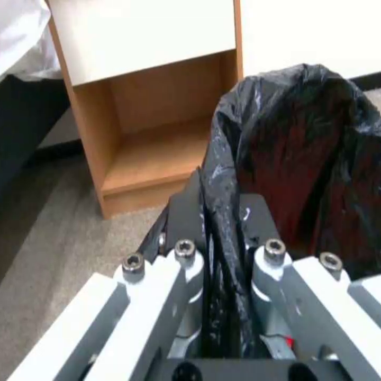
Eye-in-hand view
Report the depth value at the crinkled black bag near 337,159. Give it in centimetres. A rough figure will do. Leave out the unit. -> 20
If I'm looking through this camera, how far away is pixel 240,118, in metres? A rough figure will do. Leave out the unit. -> 0.15
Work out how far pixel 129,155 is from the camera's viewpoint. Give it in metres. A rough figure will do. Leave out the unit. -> 0.82
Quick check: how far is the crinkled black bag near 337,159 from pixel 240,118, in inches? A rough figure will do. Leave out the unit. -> 4
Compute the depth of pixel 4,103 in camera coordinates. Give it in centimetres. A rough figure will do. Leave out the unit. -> 50
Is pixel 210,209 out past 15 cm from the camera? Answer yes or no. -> no
